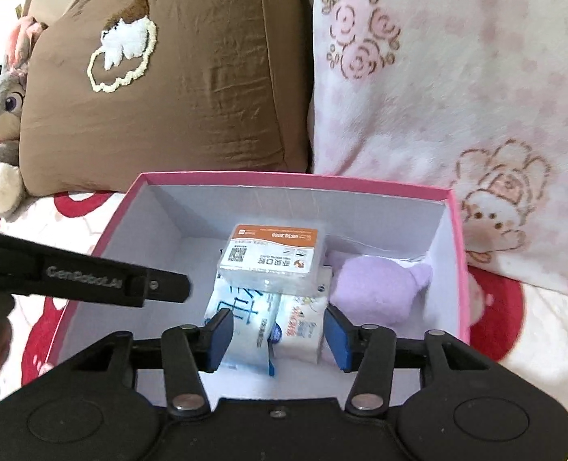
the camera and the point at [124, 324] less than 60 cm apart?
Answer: Yes
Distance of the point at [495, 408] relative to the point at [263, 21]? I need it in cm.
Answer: My estimate is 28.9 cm.
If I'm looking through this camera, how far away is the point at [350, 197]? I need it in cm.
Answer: About 23.3 cm.
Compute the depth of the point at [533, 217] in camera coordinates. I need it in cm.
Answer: The depth is 20.9 cm.
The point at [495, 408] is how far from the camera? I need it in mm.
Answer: 45 mm.
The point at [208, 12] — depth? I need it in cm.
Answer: Depth: 21.2 cm.
